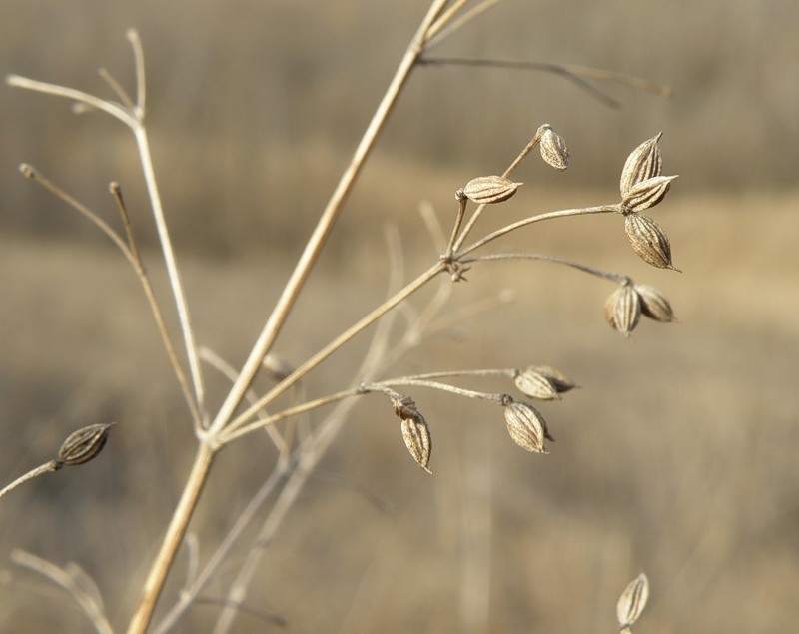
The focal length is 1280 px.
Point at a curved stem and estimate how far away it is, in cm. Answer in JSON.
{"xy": [554, 260], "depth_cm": 11.8}
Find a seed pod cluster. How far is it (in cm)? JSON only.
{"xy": [643, 198], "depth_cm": 11.1}
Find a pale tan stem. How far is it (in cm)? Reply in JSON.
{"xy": [171, 266], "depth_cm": 13.3}
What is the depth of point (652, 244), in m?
0.114
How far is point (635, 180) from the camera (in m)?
0.114
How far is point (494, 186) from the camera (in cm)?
11.4
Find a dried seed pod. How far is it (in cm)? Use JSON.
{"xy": [641, 164], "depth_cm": 11.4}
